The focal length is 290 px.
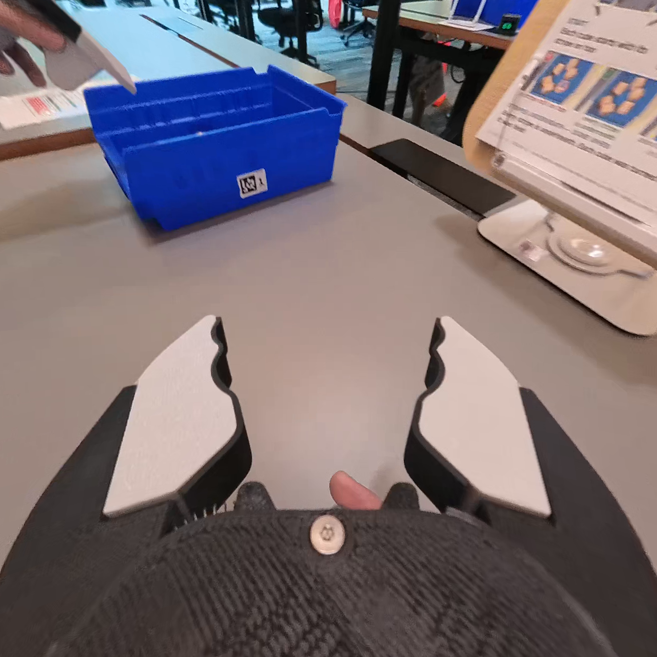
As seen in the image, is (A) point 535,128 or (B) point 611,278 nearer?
(A) point 535,128

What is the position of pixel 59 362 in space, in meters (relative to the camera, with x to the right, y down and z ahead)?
(-0.240, 0.031, 0.261)

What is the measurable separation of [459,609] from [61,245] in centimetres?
48.4

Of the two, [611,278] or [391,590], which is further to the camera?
[611,278]

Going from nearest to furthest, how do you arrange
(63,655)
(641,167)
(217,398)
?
1. (63,655)
2. (217,398)
3. (641,167)

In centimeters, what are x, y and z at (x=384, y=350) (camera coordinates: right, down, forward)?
(5.4, 2.1, 28.3)

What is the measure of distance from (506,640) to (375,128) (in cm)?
72.5

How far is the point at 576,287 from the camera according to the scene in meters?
0.338

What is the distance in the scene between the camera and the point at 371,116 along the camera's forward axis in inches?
25.31

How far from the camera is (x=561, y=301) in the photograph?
0.331m

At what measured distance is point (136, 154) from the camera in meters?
0.295

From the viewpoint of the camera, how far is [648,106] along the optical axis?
9.21 inches

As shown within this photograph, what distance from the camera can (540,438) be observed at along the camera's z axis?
0.231 ft

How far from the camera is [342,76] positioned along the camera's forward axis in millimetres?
3258

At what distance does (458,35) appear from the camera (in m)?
1.366

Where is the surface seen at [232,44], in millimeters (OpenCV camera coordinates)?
(-294, -865, 897)

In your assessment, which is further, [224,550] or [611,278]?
[611,278]

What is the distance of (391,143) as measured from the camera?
22.11 inches

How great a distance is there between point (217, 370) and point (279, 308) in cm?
22.0

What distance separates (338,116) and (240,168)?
15.0cm

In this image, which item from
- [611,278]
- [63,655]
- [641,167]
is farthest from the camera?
[611,278]

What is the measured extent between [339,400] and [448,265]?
0.225m
